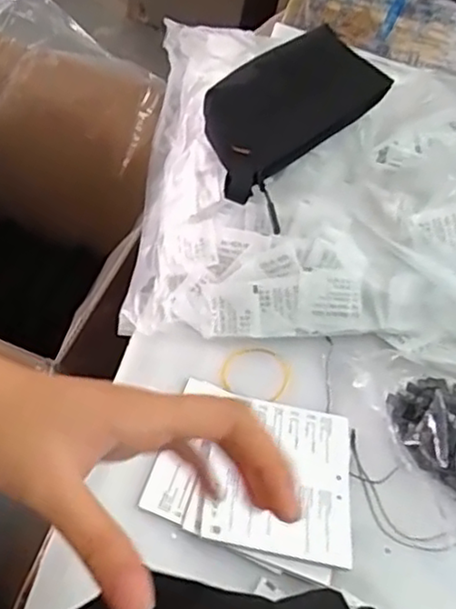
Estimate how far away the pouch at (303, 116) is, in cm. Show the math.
Opposite edges: (344, 43), (224, 197)
Physical size ≈ 15.7 cm
Apparent size = √((344 - 224)² + (197 - 43)²) = 195 px
Focal length ≈ 660 px
Distance from the camera = focal length · physical size / apparent size = 660 · 15.7 / 195 = 53.1 cm
